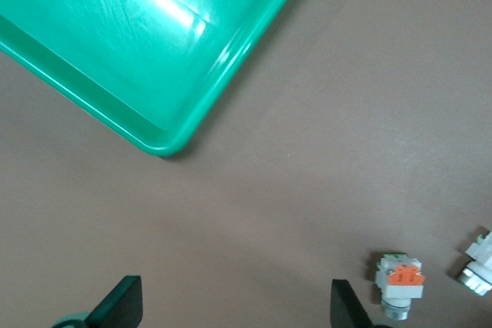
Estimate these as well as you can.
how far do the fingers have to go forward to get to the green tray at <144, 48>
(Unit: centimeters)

14.3 centimeters

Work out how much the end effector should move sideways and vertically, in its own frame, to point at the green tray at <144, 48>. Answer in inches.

left by 3.7 inches and up by 6.6 inches

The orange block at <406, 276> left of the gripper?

no

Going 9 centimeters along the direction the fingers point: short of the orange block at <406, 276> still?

yes

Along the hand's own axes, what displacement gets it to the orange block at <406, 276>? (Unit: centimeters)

right by 15.7 centimeters, down by 4.9 centimeters and forward by 14.7 centimeters

